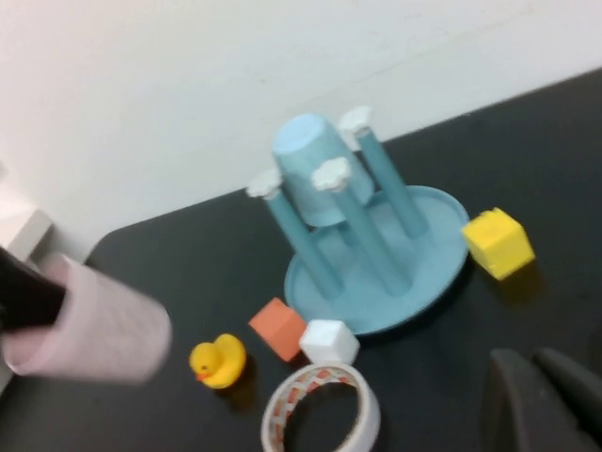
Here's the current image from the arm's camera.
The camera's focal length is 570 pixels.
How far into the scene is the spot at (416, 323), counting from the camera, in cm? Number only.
39.9

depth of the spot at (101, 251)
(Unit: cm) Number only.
75.2

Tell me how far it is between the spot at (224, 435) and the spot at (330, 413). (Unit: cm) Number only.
8.9

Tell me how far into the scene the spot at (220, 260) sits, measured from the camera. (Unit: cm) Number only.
58.9

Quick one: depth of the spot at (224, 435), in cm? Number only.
41.8

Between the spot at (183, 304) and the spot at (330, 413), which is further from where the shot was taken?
spot at (183, 304)

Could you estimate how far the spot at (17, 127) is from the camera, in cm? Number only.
71.1

